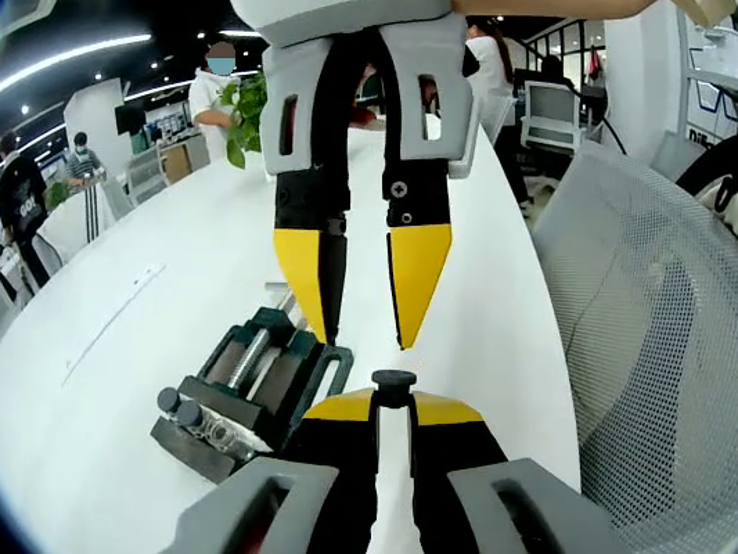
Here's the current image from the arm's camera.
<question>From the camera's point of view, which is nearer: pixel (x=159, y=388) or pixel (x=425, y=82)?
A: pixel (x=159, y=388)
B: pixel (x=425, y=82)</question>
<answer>B</answer>
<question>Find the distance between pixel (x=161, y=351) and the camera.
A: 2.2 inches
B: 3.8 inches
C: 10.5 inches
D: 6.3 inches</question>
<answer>C</answer>
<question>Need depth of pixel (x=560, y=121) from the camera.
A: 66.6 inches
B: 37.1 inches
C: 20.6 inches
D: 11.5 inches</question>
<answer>A</answer>
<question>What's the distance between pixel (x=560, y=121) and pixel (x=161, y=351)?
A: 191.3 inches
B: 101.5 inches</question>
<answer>B</answer>
